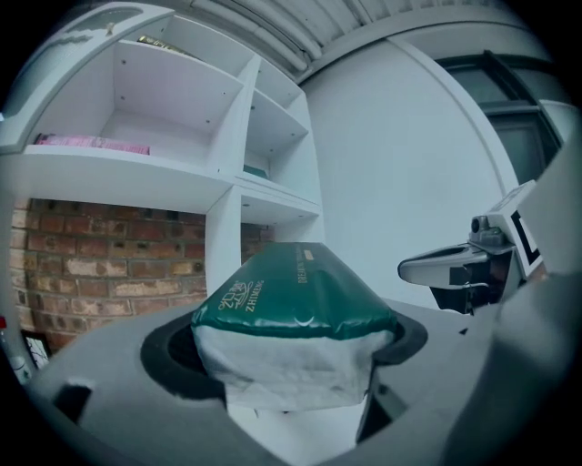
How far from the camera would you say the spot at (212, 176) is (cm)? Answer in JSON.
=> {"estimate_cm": 19.8}
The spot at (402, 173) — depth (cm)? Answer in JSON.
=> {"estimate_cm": 50.9}
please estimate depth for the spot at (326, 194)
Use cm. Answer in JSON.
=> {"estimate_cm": 79.8}
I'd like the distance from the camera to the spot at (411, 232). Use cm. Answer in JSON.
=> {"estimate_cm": 48.5}
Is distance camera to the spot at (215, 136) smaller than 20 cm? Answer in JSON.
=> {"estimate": false}
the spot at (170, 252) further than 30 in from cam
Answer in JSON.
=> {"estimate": false}
